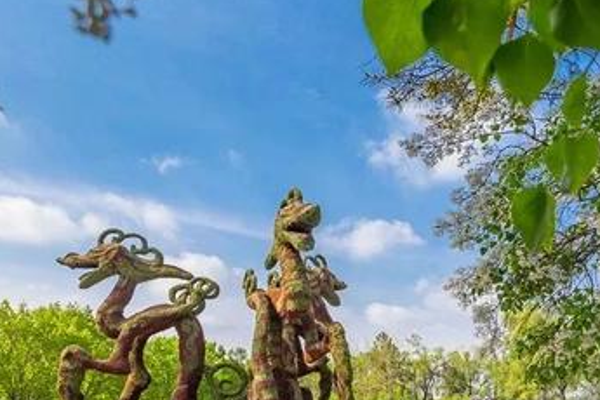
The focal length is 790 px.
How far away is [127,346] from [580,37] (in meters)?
20.5

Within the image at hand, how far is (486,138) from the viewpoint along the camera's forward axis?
6180mm

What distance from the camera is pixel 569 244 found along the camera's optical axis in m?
5.79

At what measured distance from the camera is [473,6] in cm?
126

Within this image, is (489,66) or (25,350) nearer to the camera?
(489,66)

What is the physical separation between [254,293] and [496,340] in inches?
522

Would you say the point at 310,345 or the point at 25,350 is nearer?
the point at 310,345

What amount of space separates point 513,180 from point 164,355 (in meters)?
59.5

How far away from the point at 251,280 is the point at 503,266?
55.5 ft

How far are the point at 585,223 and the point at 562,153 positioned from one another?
4.49 metres

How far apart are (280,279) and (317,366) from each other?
8.25ft

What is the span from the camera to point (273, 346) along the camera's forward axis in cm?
1952

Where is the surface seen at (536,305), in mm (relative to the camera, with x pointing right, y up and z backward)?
(1814, -809, -5893)

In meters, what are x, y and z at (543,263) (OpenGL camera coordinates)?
(1.79, -0.47, -5.66)

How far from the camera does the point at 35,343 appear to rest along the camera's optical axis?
159 ft

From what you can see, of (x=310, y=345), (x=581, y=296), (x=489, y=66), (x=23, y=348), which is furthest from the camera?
(x=23, y=348)

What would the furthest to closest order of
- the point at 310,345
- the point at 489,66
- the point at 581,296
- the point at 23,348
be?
the point at 23,348 → the point at 310,345 → the point at 581,296 → the point at 489,66

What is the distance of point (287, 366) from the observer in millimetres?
19740

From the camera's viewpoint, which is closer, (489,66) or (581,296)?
(489,66)

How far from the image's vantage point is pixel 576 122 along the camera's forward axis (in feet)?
5.63

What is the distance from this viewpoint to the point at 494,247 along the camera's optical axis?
19.2 ft

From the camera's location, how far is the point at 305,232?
66.8 ft

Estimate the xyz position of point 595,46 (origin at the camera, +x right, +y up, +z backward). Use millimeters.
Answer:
(477, 250, -1239)
